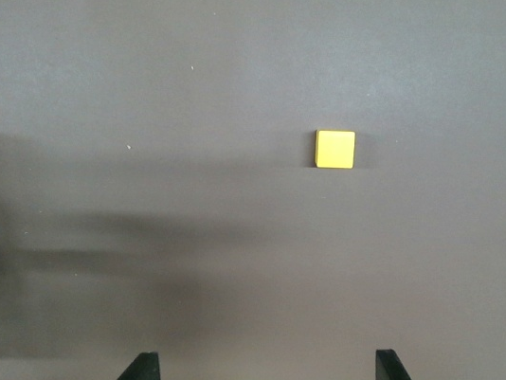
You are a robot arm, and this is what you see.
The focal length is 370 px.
Q1. How far above or below the gripper's pointing line is the yellow block in the wrist camera image? Tell me briefly.
A1. 12.1 centimeters up in the wrist view.

Q2. Question for the scene: gripper goes 30 centimeters ahead in its facing direction — is the yellow block still beyond it? Reply YES or NO.
A2. YES.

Q3. Does the yellow block lie left or right of the jaws? Tell me briefly.
A3. My answer: right.

